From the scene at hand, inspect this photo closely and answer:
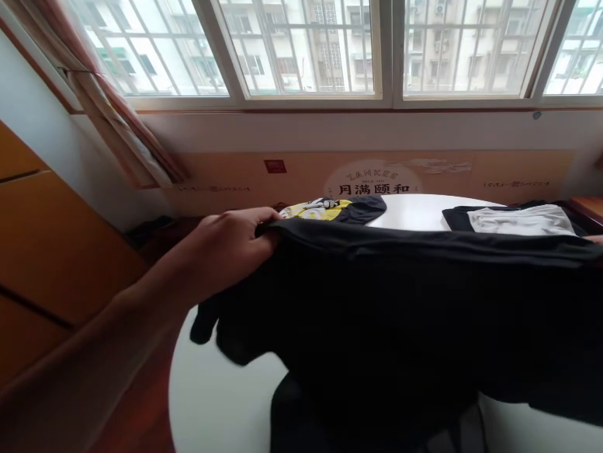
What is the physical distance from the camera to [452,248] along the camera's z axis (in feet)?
0.670

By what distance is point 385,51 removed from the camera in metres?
0.955

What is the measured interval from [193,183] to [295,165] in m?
0.625

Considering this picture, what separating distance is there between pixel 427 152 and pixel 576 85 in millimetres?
1259

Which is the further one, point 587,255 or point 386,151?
point 386,151

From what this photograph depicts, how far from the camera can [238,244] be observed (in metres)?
0.249

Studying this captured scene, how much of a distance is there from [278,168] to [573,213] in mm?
1605

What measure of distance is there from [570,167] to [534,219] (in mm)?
1222

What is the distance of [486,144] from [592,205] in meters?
0.685

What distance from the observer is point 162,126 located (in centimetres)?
148.1

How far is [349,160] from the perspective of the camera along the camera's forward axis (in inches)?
53.05

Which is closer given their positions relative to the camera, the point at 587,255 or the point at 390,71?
the point at 587,255

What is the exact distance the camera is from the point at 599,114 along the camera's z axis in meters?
0.787

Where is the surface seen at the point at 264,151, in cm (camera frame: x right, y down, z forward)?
(-18.6, -54.1, 144.1)

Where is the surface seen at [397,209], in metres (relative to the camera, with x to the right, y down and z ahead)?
(0.554, -0.128, 1.389)

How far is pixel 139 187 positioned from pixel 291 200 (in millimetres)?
748

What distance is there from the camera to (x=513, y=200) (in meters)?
1.226

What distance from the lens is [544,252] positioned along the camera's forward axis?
160 millimetres

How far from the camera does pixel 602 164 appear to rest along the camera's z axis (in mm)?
899

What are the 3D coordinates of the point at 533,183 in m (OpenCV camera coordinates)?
(1.364, -0.337, 1.119)
